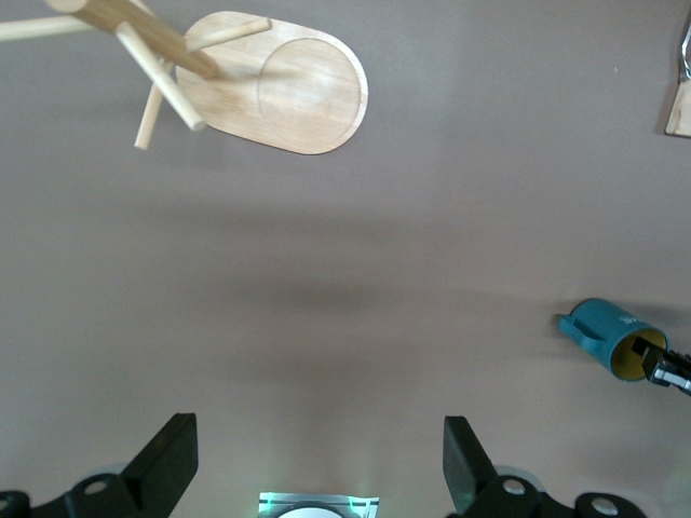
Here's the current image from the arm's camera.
Q: How far off is the surface at (180, 29) from the surface at (538, 305)? Round it. Say it as you would aloud.
A: fifty-eight centimetres
Q: Depth of the cup at (607, 336) from the viewer? Round it. Say it as you would aloud.
A: fifty-three centimetres
Q: Is the rack at (308, 103) more distant from the camera than 24 centimetres? Write 1 for yes and 0 for no.
A: 1
Q: Ranking the surface at (98, 465) and the surface at (475, 451) by distance from the camera, which comes out farther?
A: the surface at (98, 465)
